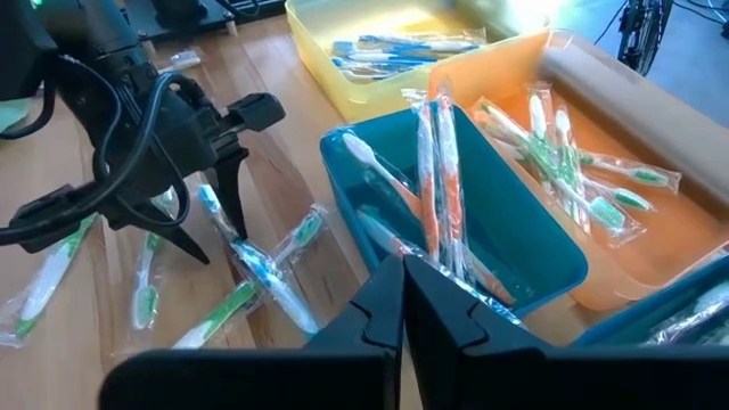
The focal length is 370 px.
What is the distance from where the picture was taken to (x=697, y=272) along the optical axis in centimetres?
23.5

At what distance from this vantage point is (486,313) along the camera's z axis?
69 mm

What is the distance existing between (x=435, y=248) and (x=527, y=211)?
0.239ft

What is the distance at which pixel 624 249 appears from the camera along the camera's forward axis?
1.018 ft

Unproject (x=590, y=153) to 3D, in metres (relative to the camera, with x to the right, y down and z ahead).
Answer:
(0.215, -0.051, 0.361)

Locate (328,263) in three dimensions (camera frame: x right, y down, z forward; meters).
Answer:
(-0.035, 0.048, 0.301)

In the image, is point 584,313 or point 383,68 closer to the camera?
point 584,313

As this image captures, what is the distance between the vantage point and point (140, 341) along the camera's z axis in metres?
0.261

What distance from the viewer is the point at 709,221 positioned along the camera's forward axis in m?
0.324

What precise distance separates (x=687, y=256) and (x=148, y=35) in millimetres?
617

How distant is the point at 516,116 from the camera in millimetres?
394

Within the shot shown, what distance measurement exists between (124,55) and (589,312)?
1.196 ft

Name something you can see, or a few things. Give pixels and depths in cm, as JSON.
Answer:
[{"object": "teal bin", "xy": [340, 152], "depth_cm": 29.8}]

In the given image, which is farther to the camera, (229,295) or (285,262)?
(285,262)

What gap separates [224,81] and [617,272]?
433 mm

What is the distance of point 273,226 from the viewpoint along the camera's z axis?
0.320 metres

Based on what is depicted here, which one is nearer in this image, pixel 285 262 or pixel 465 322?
pixel 465 322

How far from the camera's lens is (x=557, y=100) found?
1.358 feet
